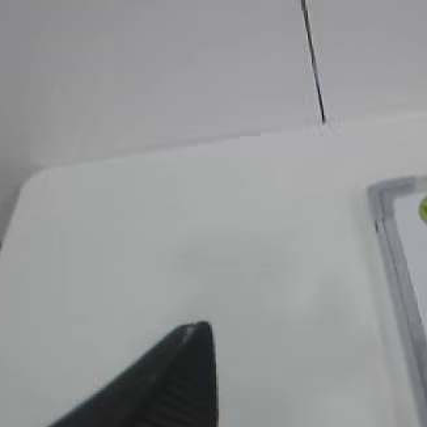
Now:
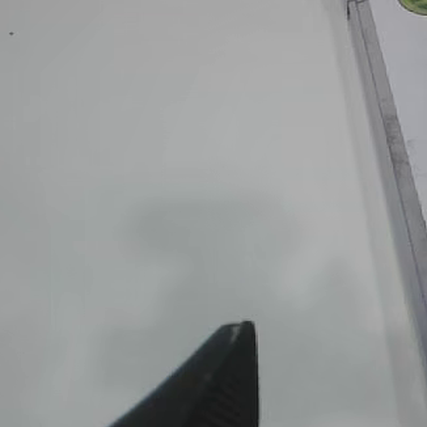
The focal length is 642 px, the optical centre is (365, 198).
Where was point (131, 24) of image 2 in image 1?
[188, 244]
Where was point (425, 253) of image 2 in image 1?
out of view
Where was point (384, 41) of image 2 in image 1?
[410, 259]
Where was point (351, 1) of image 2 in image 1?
[379, 220]
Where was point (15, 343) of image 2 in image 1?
out of view
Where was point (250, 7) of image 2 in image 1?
[291, 223]
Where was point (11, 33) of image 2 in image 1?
[83, 256]
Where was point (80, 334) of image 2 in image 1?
out of view
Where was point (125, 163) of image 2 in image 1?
hidden
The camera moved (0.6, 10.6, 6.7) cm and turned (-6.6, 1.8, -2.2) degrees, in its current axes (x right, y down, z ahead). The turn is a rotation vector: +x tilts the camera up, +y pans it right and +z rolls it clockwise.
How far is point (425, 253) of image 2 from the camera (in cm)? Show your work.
In image 1: out of view, so can't triangulate
Depth by eye ≈ 36.4 cm
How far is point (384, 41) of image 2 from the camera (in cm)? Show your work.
In image 1: (410, 259)
Lens distortion: small
Corrected for the turn = (410, 259) rotated by (6.6, -1.8, 2.2) degrees = (389, 186)
Disparity in y = 186 − 41 = 145 px
Pixels from centre = 186 − 198 = -12 px
Depth = (focal length × move down − pixels from centre × move ahead) / disparity = (642 × 10.6 − (-12) × 6.7) / 145 = (6805.2 − (-80.4)) / 145 = 6885.6 / 145 = 47.5 cm
